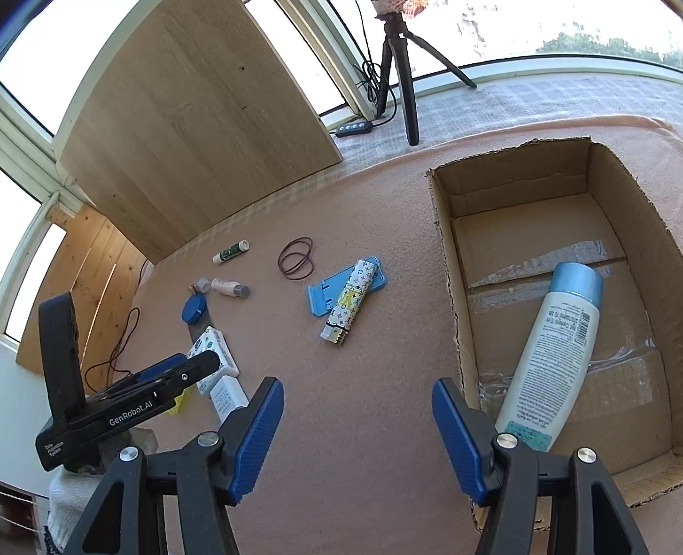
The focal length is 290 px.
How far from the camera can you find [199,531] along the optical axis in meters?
0.037

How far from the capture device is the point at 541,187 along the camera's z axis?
0.211 metres

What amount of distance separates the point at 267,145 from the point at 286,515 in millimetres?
473

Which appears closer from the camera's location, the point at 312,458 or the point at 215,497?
the point at 215,497

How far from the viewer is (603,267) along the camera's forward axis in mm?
163

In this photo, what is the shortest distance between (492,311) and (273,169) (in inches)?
15.13

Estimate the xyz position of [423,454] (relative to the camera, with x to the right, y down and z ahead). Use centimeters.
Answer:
(5.8, 12.7, 17.4)

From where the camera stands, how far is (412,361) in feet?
0.711

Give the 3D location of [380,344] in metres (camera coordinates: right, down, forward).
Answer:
(0.033, 0.056, 0.238)

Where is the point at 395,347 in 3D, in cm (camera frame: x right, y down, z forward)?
(4.4, 5.7, 23.0)

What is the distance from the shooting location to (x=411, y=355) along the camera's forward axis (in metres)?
0.220

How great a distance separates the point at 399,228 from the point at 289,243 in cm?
14.6

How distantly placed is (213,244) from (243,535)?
0.460 m

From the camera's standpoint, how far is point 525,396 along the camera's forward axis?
0.443ft

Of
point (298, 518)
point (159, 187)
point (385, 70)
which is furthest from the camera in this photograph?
point (159, 187)

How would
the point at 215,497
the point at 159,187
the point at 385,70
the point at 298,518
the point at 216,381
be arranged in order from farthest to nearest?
the point at 159,187 → the point at 385,70 → the point at 216,381 → the point at 298,518 → the point at 215,497

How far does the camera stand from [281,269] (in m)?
0.348

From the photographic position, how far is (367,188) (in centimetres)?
35.1

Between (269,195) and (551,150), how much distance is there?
42.0 centimetres

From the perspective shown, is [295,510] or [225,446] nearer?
[225,446]

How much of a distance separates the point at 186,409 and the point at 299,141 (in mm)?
411

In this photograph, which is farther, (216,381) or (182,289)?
(182,289)

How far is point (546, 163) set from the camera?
0.193 meters
